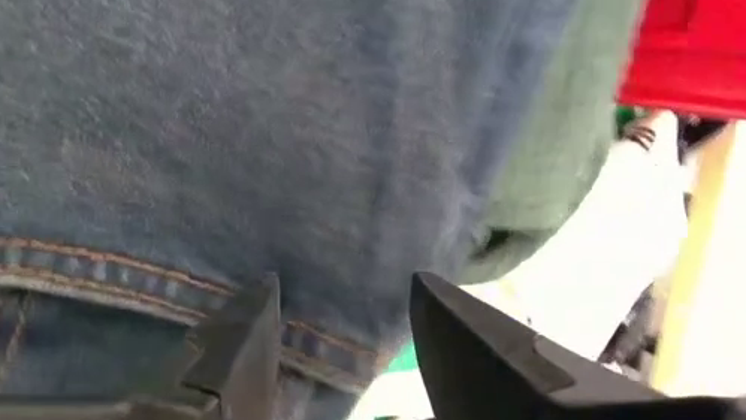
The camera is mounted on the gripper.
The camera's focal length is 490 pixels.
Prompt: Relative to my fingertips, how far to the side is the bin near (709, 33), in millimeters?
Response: 202 millimeters right

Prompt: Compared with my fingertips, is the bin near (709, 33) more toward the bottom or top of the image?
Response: top

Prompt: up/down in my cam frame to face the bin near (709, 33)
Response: up

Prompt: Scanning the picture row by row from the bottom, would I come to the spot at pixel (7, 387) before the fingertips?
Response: yes

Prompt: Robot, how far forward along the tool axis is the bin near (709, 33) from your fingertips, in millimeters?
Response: 176 millimeters

